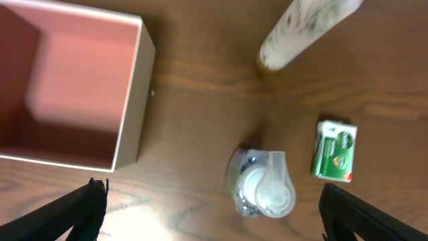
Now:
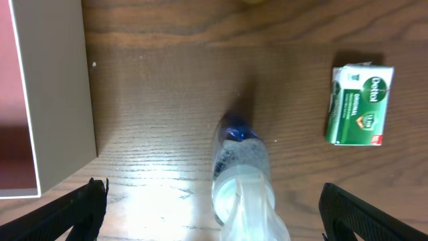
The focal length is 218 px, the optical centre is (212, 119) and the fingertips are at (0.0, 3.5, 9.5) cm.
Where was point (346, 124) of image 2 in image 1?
[326, 161]
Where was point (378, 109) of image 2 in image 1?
[347, 154]
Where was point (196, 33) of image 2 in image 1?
[228, 85]
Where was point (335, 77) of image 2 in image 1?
[319, 128]
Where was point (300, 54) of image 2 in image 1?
[296, 110]
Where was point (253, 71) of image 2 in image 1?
[263, 117]
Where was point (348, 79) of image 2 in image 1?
[327, 130]
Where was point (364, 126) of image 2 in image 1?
[338, 164]
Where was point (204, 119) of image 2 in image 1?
[224, 146]
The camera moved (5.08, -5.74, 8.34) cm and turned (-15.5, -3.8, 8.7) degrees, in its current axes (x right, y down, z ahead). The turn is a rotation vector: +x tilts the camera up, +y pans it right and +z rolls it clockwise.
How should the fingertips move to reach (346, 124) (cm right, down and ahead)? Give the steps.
Match in image 1: (326, 161)
Lens distortion: small
Corrected for the turn = (326, 161) rotated by (15.5, 3.8, -8.7) degrees = (345, 83)
Shift in y = 83 - 124 = -41 px
Pixels from centre = 83 - 119 = -36 px
Depth = (focal length * move down - pixels from centre * move ahead) / shift = (218 * (-5.74) - (-36) * 8.34) / (-41) = (-1251.32 - (-300.24)) / (-41) = -951.08 / (-41) = 23.2 cm
Right of the camera ~ 14.5 cm
Down from the camera ~ 0.5 cm
Offset = (right, down, depth) - fingertips = (14.5, 0.5, 23.2) - (0.0, 3.5, 9.5) = (14.5, -3.0, 13.7) cm
Between the fingers? no
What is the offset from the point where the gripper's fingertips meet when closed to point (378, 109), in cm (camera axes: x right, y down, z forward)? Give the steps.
Match in image 1: (347, 154)
Lens distortion: small
Corrected for the turn = (347, 154) rotated by (15.5, 3.8, -8.7) degrees = (368, 72)
Shift in y = 72 - 109 = -37 px
Pixels from centre = 72 - 119 = -47 px
Depth = (focal length * move down - pixels from centre * move ahead) / shift = (218 * (-5.74) - (-47) * 8.34) / (-37) = (-1251.32 - (-391.98)) / (-37) = -859.34 / (-37) = 23.2 cm
Right of the camera ~ 17.9 cm
Down from the camera ~ -1.1 cm
Offset = (right, down, depth) - fingertips = (17.9, -1.1, 23.2) - (0.0, 3.5, 9.5) = (17.9, -4.6, 13.7) cm
Between the fingers? no
